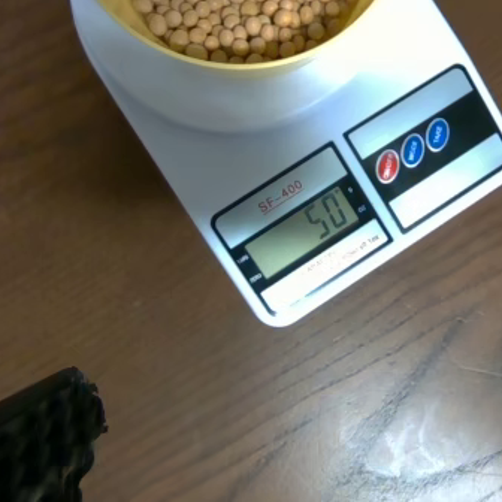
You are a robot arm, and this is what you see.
[request] With respect to the gripper, is the blue button at (438,130) located on the left or on the right?
[reply] right
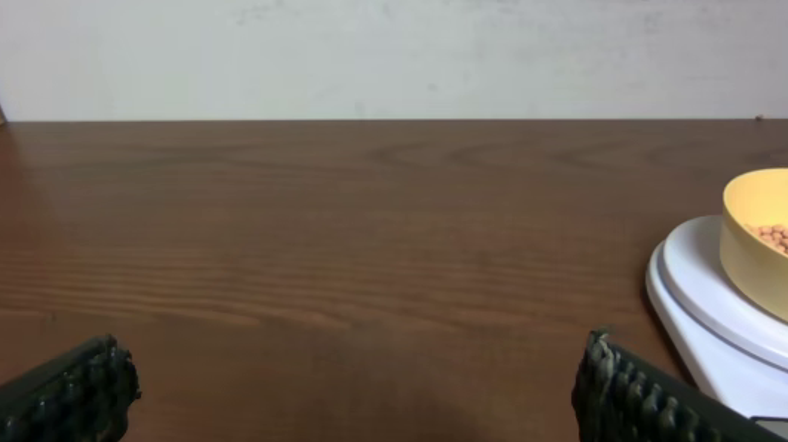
[request] With respect to the gripper, is the white scale at (759,361) located on the left or on the right?
[reply] right
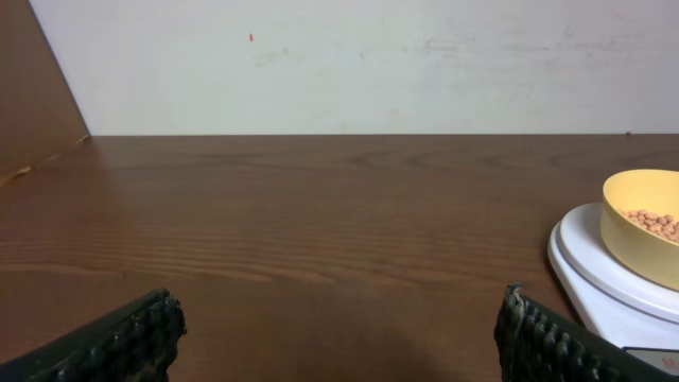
[request] With respect to the gripper, is the bowl at (638,189) located on the left or on the right?
[reply] right
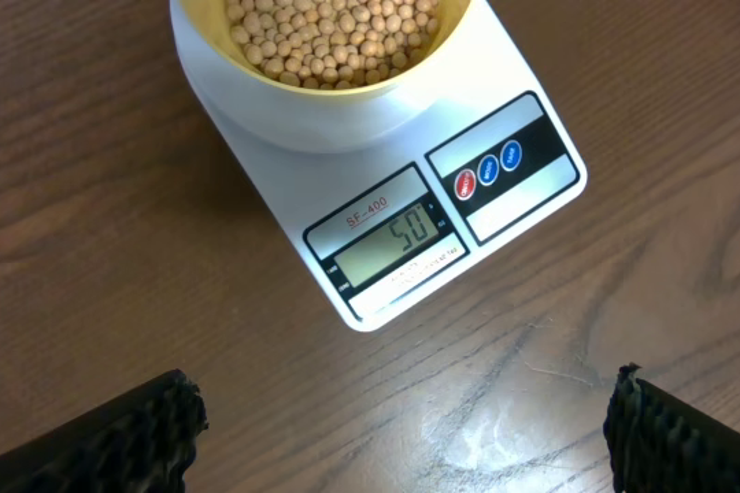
[request] With respect to the gripper, is the blue button at (511,151) located on the left or on the right?
[reply] right
